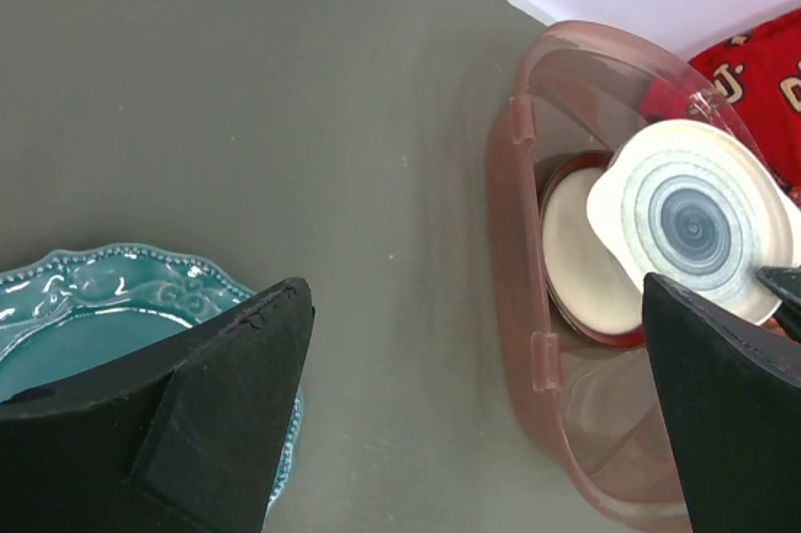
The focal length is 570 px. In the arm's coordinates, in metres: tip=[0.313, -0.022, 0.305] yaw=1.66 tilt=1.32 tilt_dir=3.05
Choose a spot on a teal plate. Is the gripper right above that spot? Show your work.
Teal plate: pixel (66, 305)
Spot straight below the gripper: (234, 384)
Gap right in the image ≈ -0.100 m
Gap up in the image ≈ 0.035 m
Image right, in the arm's axes = (cos(yaw), sin(yaw)) = (cos(1.66), sin(1.66)) = (-0.089, 0.996)
Image up, in the arm's axes = (-sin(yaw), cos(yaw)) = (-0.996, -0.089)
Move = gap right * image right + gap up * image up = -0.100 * (-0.089, 0.996) + 0.035 * (-0.996, -0.089) = (-0.026, -0.103) m
Goal = tip + move = (0.313, -0.022) + (-0.026, -0.103) = (0.287, -0.125) m
Distance to move = sqrt((-0.026)^2 + (-0.103)^2) = 0.106 m
Lined up (within 0.02 m)? 0.106 >= 0.02, so no
